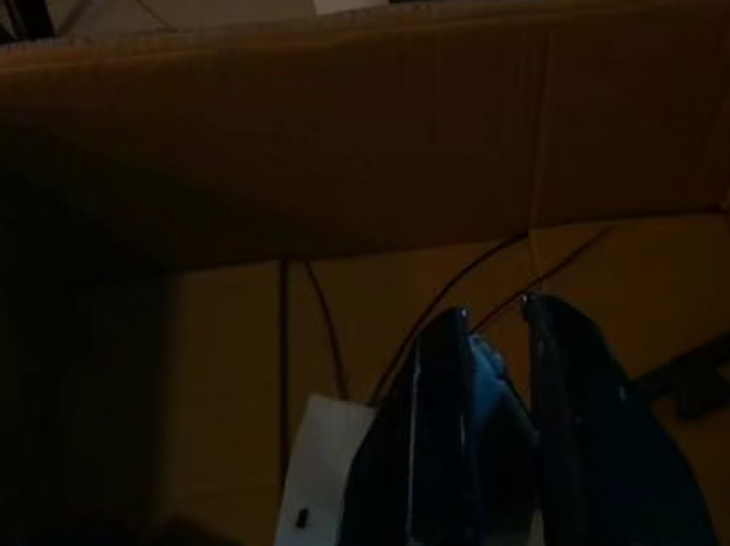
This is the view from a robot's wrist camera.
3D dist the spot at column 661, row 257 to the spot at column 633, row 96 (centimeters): 10.8
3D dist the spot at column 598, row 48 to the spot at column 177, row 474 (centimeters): 29.4
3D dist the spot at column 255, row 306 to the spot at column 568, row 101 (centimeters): 20.7
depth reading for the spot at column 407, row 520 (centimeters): 6.8
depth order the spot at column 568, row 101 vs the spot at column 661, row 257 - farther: spot at column 661, row 257
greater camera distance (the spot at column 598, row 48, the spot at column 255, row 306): spot at column 255, row 306
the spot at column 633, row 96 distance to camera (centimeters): 33.9
